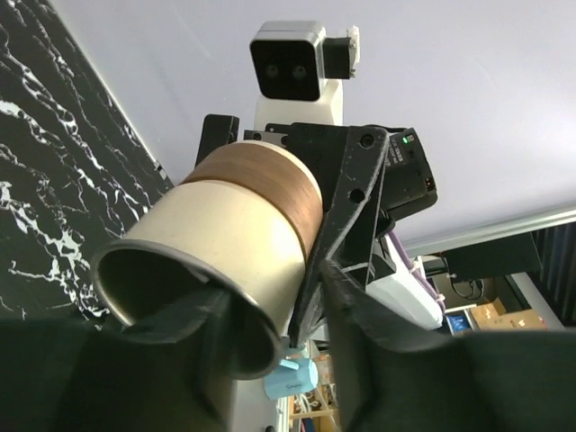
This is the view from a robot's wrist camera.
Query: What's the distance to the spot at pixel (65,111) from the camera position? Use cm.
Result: 43.9 cm
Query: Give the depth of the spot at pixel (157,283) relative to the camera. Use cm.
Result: 15.1 cm
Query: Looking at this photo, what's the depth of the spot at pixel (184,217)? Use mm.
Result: 117 mm
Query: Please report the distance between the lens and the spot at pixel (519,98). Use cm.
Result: 59.9 cm
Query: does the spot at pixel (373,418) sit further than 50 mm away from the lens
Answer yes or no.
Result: yes
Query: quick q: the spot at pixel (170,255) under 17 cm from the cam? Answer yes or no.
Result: yes
